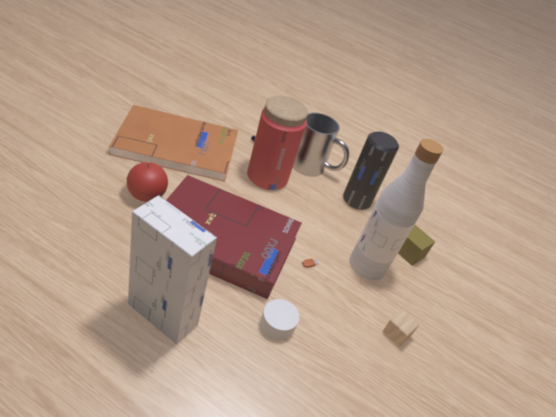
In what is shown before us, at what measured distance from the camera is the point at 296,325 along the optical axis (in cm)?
63.1

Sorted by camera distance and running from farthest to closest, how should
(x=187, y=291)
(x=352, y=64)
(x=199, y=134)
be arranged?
(x=352, y=64) → (x=199, y=134) → (x=187, y=291)

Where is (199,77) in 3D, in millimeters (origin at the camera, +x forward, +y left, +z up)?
(1061, 168, 279)

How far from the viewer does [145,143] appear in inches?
32.73

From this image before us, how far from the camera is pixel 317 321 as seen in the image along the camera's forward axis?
0.671 metres

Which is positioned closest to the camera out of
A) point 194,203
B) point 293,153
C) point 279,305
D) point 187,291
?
point 187,291

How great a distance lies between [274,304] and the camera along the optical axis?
64.5 cm

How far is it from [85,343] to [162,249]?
6.43 inches

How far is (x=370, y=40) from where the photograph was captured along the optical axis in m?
1.425

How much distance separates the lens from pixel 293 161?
82.1 cm

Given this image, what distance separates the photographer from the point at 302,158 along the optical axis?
878 mm

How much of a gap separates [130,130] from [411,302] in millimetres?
537

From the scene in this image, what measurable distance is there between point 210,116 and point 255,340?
1.616ft

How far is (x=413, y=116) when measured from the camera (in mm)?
1154

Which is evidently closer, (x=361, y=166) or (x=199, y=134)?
(x=361, y=166)

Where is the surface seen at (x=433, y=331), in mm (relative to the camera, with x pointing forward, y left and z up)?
(705, -220, -174)

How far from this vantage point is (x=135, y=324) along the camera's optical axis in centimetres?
60.6

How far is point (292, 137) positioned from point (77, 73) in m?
0.483

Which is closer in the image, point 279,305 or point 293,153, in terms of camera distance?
point 279,305

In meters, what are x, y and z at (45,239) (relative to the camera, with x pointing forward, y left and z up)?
(0.666, 0.311, -0.041)

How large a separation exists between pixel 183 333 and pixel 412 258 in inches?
15.09

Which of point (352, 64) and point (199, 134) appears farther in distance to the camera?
point (352, 64)

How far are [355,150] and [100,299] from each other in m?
0.579
